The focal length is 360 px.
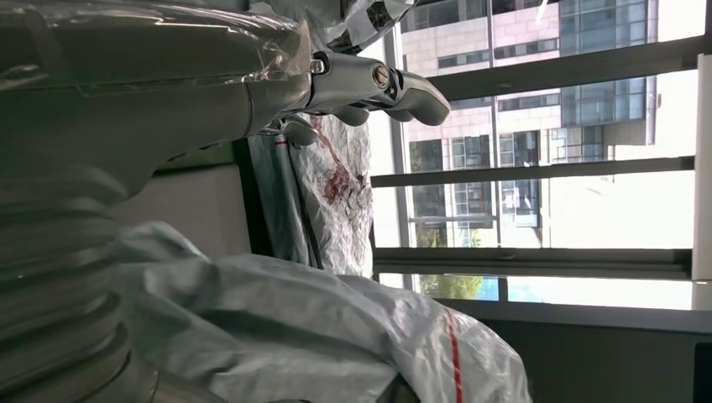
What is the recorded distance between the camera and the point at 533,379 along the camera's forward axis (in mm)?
248
